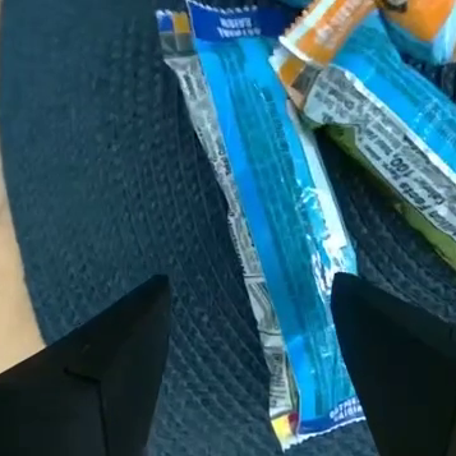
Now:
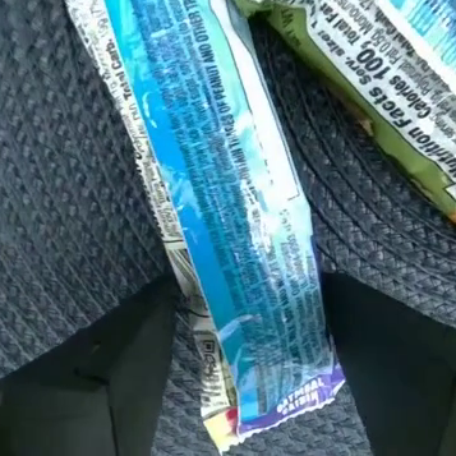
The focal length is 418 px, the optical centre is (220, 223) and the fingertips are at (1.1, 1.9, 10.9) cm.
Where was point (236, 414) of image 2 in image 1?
[297, 417]
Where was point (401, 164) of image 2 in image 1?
[424, 235]
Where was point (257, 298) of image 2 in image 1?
[316, 321]
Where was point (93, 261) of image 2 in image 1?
[188, 287]
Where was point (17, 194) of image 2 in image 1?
[130, 246]
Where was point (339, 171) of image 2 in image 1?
[375, 239]
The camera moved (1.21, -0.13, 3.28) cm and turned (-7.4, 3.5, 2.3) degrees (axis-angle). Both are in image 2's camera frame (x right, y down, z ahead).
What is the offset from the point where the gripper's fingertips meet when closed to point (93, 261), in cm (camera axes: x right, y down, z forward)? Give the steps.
In image 1: (188, 287)
Lens distortion: small
Without the rotation = (188, 287) rotated by (7.4, -3.5, -2.3) degrees = (164, 234)
Disparity in x = 164 - 93 = 71 px
Pixels from centre = 164 - 220 = -56 px
Depth = (focal length * move right - pixels from centre * move ahead) / disparity = (418 * 1.21 - (-56) * 3.28) / 71 = (505.78 - (-183.68)) / 71 = 689.46 / 71 = 9.7 cm
Right of the camera = (x - centre x) * depth / focal length = (93 - 220) * 9.7 / 418 = -2.9 cm
Down from the camera = (y - centre y) * depth / focal length = (261 - 223) * 9.7 / 418 = 0.9 cm
From the fingertips = (right, down, depth) - fingertips = (-2.9, 0.9, 9.7) - (1.1, 1.9, 10.9) = (-4.0, -1.0, -1.2) cm
Between the fingers? maybe
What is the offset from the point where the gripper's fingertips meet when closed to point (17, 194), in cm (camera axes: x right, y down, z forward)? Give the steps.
In image 1: (130, 246)
Lens distortion: small
Without the rotation = (130, 246) rotated by (7.4, -3.5, -2.3) degrees = (103, 196)
Disparity in x = 103 - 17 = 86 px
Pixels from centre = 103 - 220 = -117 px
Depth = (focal length * move right - pixels from centre * move ahead) / disparity = (418 * 1.21 - (-117) * 3.28) / 86 = (505.78 - (-383.76)) / 86 = 889.54 / 86 = 10.3 cm
Right of the camera = (x - centre x) * depth / focal length = (17 - 220) * 10.3 / 418 = -5.0 cm
Down from the camera = (y - centre y) * depth / focal length = (194 - 223) * 10.3 / 418 = -0.7 cm
From the fingertips = (right, down, depth) - fingertips = (-5.0, -0.7, 10.3) - (1.1, 1.9, 10.9) = (-6.1, -2.6, -0.6) cm
Between the fingers? no
